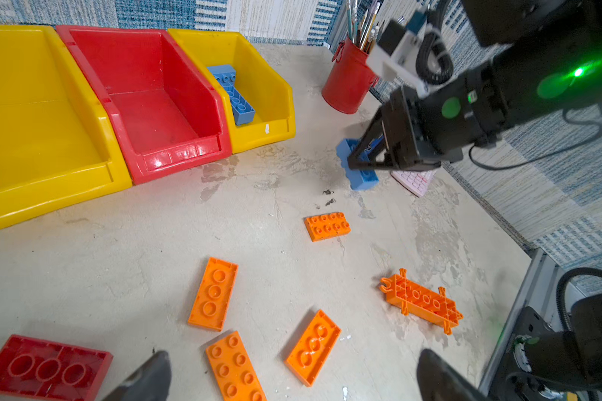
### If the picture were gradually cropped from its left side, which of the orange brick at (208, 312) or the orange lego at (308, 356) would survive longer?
The orange lego.

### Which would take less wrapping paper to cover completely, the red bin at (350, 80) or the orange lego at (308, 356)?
The orange lego.

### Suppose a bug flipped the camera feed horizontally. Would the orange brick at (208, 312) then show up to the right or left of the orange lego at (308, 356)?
Right.

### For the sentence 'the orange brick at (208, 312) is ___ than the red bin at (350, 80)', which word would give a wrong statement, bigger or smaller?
Bigger.

